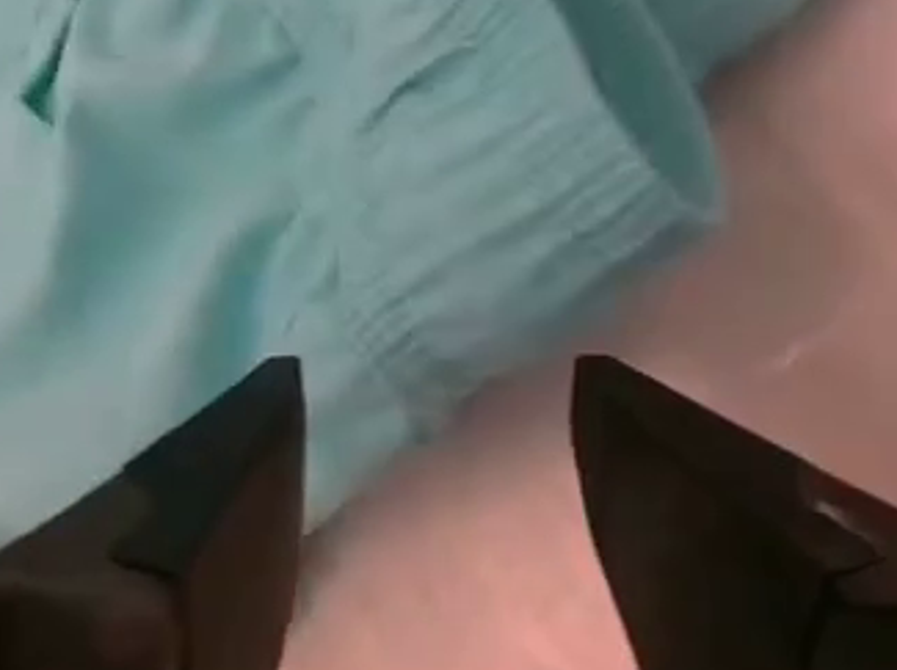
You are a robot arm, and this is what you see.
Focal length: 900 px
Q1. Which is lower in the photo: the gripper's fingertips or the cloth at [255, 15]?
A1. the gripper's fingertips

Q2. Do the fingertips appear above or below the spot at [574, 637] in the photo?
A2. above

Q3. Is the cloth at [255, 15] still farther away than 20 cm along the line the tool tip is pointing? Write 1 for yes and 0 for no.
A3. 0

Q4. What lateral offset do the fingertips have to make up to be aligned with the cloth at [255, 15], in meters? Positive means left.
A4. +0.030

